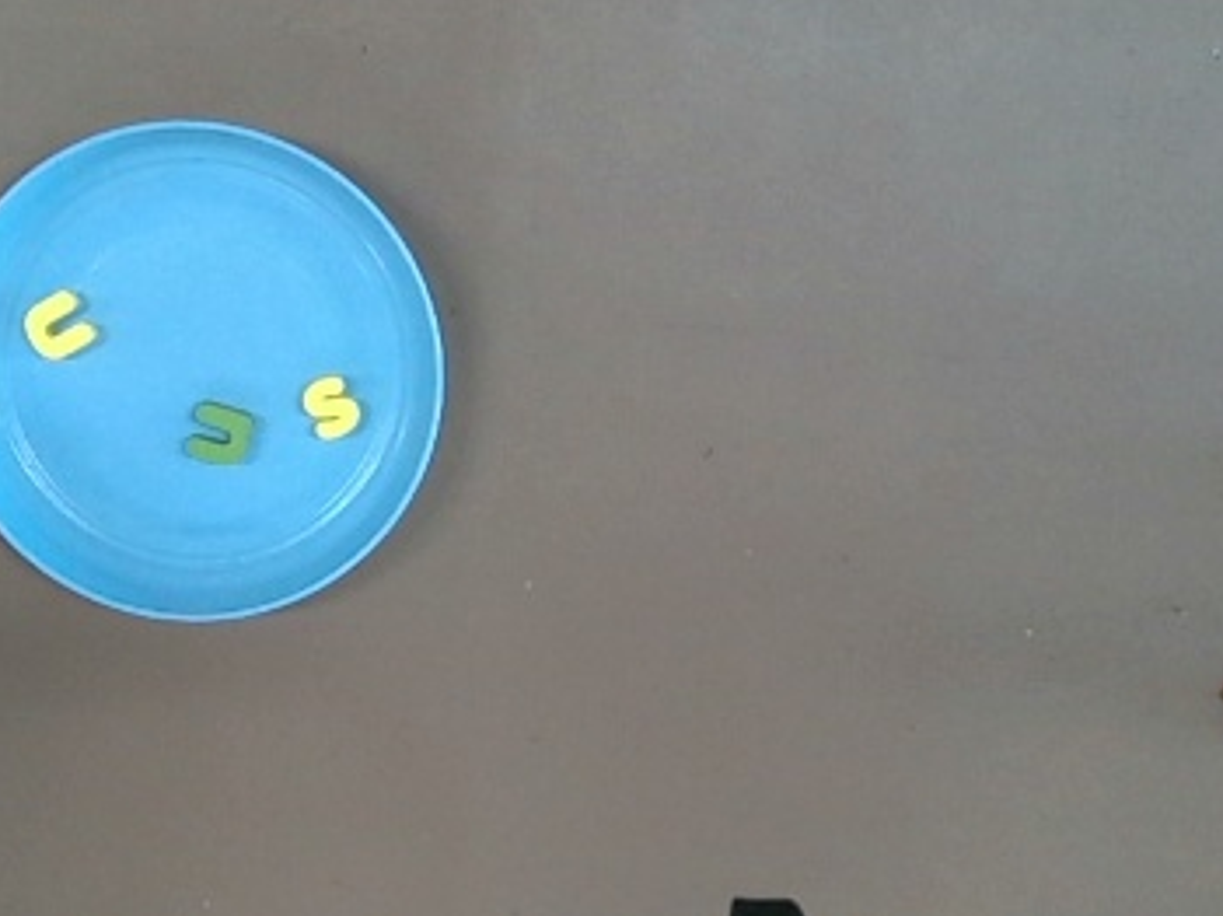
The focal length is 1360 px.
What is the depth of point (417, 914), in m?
0.603
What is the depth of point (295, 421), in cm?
55.4
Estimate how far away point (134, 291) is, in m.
0.543
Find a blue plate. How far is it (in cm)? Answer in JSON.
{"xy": [138, 554], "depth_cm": 55.8}
